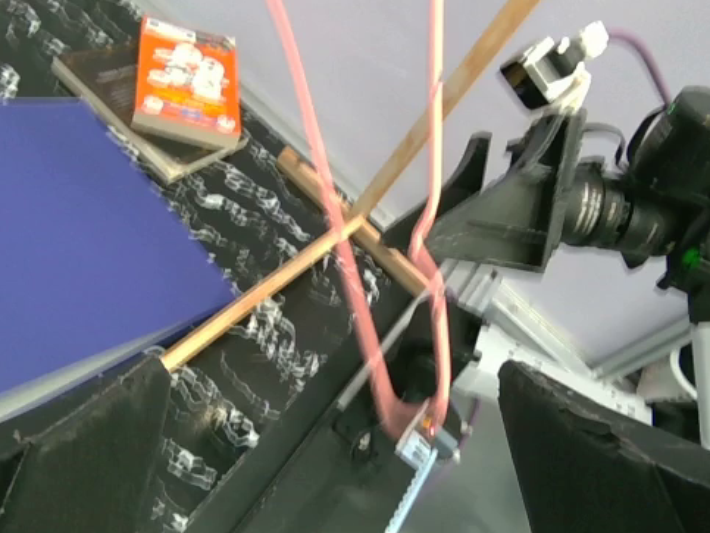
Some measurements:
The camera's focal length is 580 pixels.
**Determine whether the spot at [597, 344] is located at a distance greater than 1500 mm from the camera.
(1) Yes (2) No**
2

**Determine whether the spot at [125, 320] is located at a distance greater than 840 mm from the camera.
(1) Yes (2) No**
2

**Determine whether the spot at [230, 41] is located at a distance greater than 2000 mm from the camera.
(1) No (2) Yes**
1

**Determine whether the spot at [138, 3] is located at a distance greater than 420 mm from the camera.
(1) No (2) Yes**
2

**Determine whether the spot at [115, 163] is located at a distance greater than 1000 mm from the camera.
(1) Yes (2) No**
2

